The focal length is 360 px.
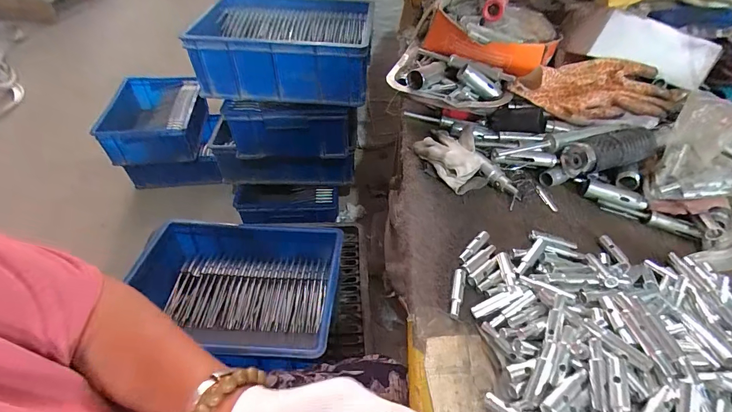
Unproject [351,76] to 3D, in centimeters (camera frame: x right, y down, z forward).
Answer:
(-3.3, -28.6, 79.7)

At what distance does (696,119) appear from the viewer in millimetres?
448

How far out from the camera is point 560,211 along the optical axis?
457 millimetres

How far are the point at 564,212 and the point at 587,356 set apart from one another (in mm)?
215

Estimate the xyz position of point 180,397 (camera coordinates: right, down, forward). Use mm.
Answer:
(-142, 147, 277)

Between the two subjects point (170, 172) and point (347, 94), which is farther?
point (170, 172)

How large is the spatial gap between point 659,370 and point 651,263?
6.56 inches

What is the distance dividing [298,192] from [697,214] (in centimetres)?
94.5

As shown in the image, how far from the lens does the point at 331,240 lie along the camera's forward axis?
2.197 ft

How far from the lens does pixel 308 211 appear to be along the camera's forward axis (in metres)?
1.047

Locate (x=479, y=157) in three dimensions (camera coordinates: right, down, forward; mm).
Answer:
(143, -61, 455)

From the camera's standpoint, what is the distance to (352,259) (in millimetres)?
787

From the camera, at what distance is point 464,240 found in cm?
40.3

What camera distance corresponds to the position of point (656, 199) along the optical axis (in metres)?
0.443

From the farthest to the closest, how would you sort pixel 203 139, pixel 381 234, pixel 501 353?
pixel 203 139, pixel 381 234, pixel 501 353

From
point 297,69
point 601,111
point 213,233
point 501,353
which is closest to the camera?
point 501,353

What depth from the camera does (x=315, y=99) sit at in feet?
2.826

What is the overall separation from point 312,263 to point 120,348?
1.355 ft

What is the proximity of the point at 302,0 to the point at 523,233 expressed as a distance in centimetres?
85.2

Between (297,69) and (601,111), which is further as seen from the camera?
(297,69)

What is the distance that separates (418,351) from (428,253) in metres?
0.110

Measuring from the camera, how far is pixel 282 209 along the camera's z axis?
1.040 meters

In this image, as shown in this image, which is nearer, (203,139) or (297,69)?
(297,69)
